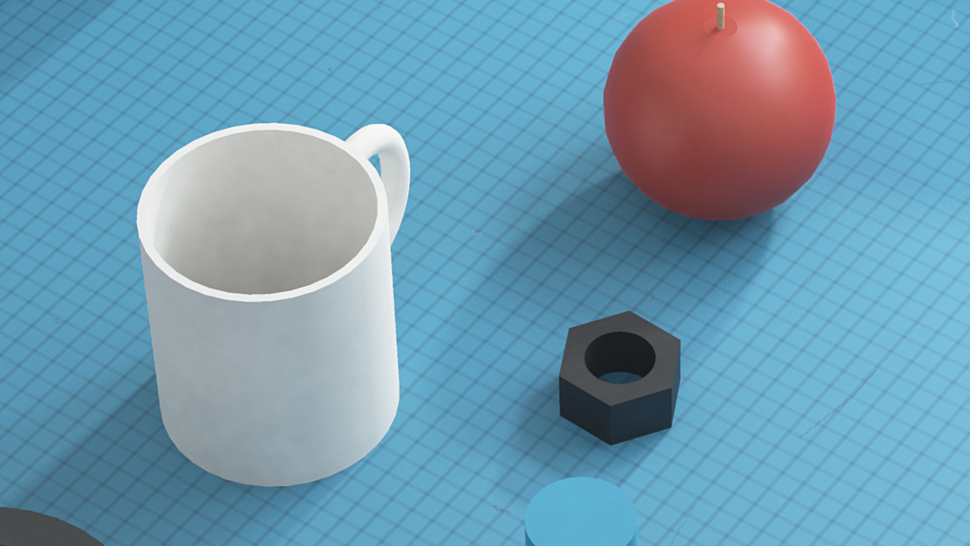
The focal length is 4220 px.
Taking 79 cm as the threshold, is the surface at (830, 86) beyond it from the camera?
Yep.

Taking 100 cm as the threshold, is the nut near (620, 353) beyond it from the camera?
Yep.

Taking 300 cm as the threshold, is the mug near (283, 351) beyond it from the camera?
Nope.

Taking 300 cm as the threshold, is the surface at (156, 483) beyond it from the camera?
Nope.

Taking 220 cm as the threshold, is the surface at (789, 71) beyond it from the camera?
Nope.

